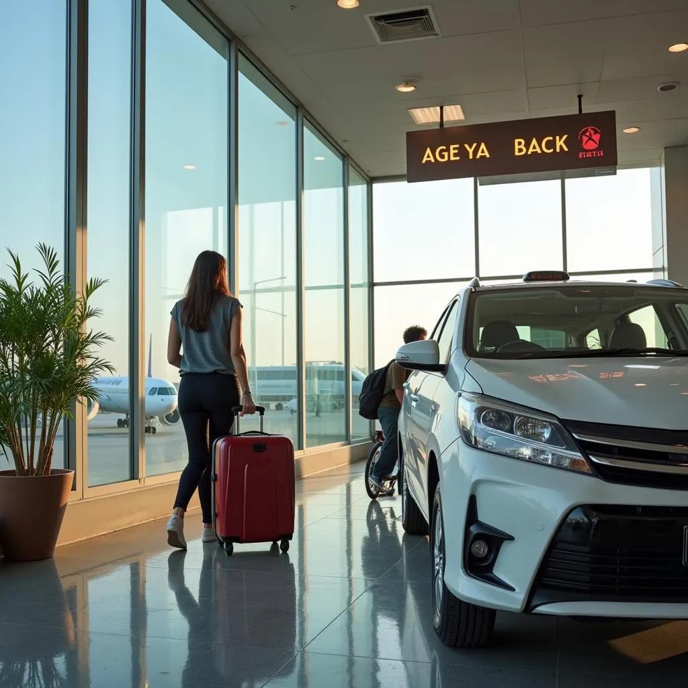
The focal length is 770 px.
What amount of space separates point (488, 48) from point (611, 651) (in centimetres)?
620

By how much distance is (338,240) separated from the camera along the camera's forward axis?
11031mm

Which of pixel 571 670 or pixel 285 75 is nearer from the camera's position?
pixel 571 670

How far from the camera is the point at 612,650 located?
2.71 meters

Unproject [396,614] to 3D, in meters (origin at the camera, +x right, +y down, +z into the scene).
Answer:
(0.22, 1.11, 3.17)

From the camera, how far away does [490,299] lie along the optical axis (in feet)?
11.2

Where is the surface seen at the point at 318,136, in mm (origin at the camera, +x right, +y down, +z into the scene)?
(-331, -2726, 10133)

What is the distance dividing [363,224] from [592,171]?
3.74 metres

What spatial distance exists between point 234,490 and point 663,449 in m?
2.60

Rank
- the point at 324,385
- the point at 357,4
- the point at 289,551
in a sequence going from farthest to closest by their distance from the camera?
the point at 324,385 > the point at 357,4 > the point at 289,551

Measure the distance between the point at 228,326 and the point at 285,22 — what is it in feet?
11.8

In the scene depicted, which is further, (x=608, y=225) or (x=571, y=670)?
(x=608, y=225)

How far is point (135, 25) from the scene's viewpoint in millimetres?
5812

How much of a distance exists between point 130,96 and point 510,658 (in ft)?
15.6

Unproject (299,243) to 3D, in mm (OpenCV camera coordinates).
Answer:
(-537, -1208, 9266)

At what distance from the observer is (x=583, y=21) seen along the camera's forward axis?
270 inches

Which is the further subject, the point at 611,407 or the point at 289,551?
the point at 289,551

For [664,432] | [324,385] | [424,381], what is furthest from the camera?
[324,385]

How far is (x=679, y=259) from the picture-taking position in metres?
10.5

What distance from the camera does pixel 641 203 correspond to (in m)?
11.2

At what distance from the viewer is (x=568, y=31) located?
278 inches

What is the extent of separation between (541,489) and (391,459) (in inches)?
161

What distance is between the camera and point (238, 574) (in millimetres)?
3916
